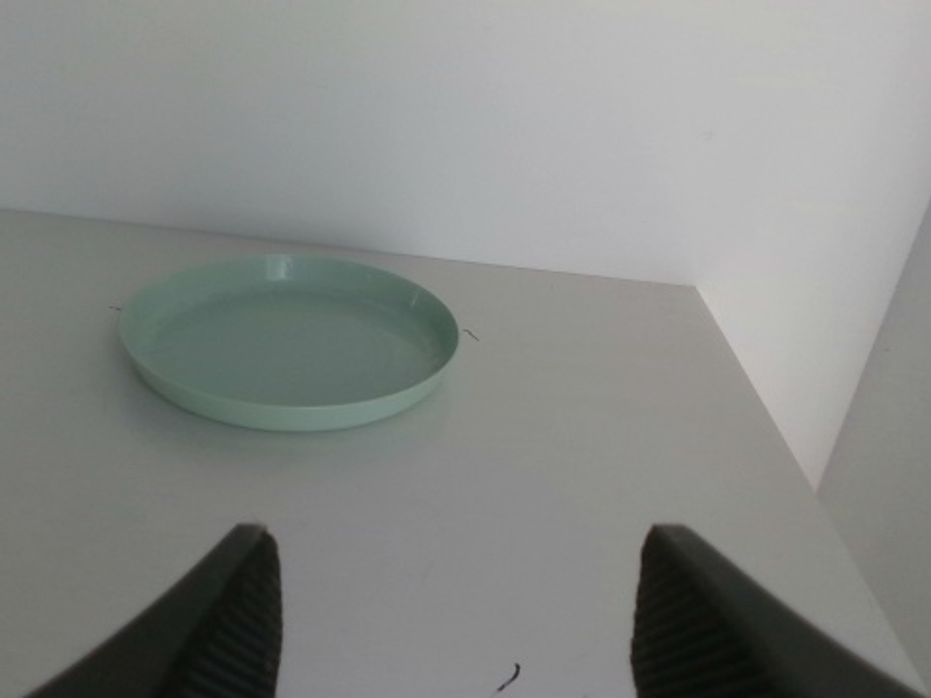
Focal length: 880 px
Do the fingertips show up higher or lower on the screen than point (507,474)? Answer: The fingertips are lower in the camera image.
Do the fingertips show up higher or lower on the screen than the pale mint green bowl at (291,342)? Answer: In the photo, the fingertips appear lower than the pale mint green bowl at (291,342).
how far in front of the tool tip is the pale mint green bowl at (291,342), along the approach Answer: Looks like 14.6 inches.
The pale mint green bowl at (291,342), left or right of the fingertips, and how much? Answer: Probably 3.2 inches left.
